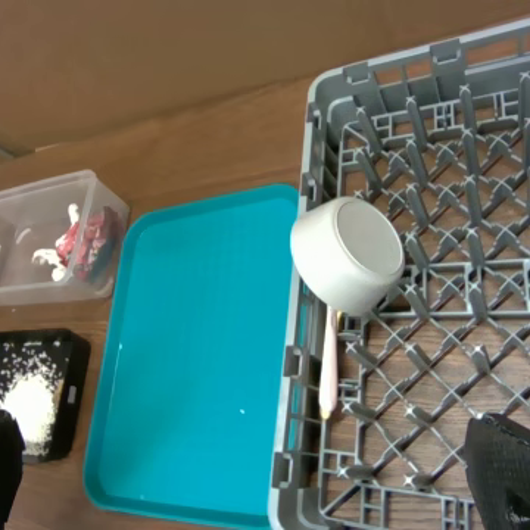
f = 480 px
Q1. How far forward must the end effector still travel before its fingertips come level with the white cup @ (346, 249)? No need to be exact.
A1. ~13 in

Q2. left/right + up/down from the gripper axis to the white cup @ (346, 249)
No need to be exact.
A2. Right: 4 in, down: 4 in

